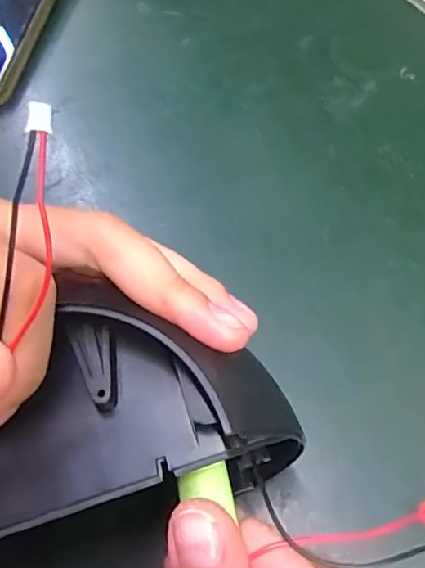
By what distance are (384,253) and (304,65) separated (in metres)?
0.13

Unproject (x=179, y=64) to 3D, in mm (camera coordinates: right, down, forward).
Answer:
(-20, -131, 319)

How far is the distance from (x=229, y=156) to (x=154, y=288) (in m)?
0.16

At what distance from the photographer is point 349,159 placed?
284 mm

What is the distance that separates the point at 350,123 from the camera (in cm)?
29.5

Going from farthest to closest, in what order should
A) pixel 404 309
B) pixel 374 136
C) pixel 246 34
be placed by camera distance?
1. pixel 246 34
2. pixel 374 136
3. pixel 404 309

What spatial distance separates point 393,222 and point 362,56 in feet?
0.37

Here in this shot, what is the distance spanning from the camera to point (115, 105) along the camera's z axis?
312 millimetres

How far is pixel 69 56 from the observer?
319 mm

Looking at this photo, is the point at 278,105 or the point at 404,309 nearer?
the point at 404,309

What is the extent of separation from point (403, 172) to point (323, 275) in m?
0.07

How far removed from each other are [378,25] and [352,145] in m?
0.09

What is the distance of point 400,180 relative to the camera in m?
0.28

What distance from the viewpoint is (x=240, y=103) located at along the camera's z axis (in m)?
0.31

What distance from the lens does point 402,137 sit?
28.8cm

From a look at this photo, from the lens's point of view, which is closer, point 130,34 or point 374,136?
point 374,136

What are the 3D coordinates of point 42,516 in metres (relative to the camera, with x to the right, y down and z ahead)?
(-0.042, 0.057, 0.148)

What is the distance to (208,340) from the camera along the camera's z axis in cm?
14.5

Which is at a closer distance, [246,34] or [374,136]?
[374,136]

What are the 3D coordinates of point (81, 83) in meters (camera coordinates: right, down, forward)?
(-0.077, -0.118, 0.315)

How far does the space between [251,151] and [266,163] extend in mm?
11

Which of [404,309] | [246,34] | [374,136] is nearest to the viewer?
[404,309]

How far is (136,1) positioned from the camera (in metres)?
0.35
